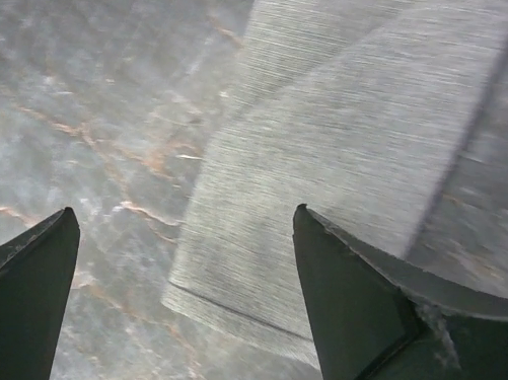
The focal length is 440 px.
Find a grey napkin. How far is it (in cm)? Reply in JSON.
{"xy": [389, 7], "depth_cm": 15.9}
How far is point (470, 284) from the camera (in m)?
0.17
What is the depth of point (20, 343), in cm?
9.6
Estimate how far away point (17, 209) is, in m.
0.26
